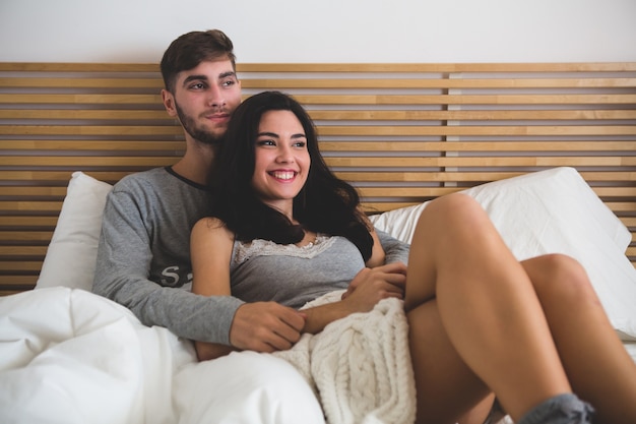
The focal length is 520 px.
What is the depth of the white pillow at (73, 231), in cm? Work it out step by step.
Endpoints: (86, 174), (49, 287)
Physical span: about 36.1 cm
Span in pixels = sqrt((86 - 49)^2 + (287 - 174)^2) = 119 px
Depth = focal length * physical span / span in pixels = 520 * 36.1 / 119 = 157.7 cm
